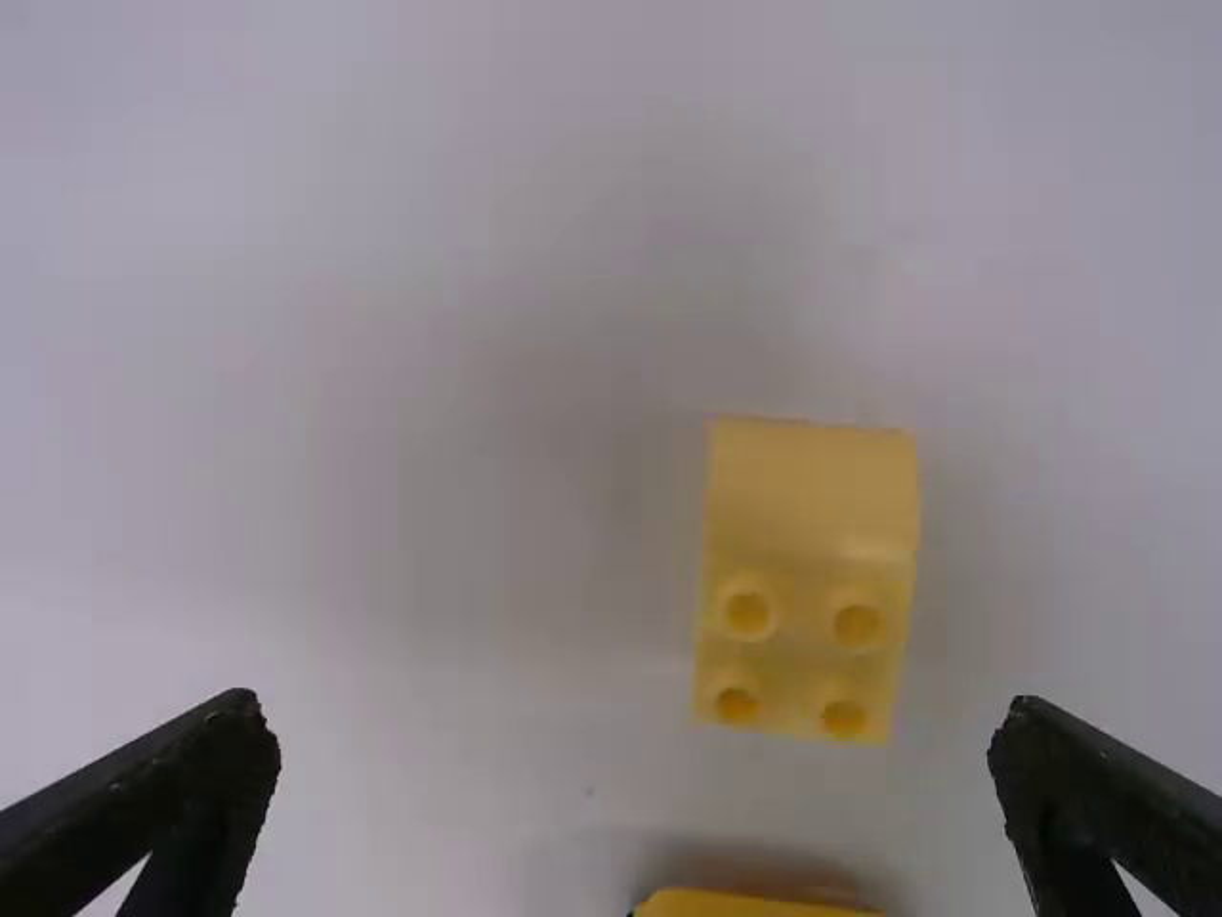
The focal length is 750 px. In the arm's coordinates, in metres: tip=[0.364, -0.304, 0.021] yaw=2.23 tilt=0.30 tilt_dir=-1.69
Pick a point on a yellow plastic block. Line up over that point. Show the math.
Yellow plastic block: pixel (812, 507)
Going straight down, the gripper lands at: (682, 595)
Gap right in the image: about 0.021 m
Gap up in the image: about 0.025 m
Image right, in the arm's axes = (cos(yaw), sin(yaw)) = (cos(2.23), sin(2.23)) = (-0.612, 0.790)
Image up, in the arm's axes = (-sin(yaw), cos(yaw)) = (-0.790, -0.612)
Move = gap right * image right + gap up * image up = 0.021 * (-0.612, 0.790) + 0.025 * (-0.790, -0.612) = (-0.033, 0.001) m
New position = tip + move = (0.364, -0.304) + (-0.033, 0.001) = (0.331, -0.303) m
Length of the move = sqrt((-0.033)^2 + 0.001^2) = 0.033 m
Lined up already (within 0.02 m)? 0.033 >= 0.02, so no
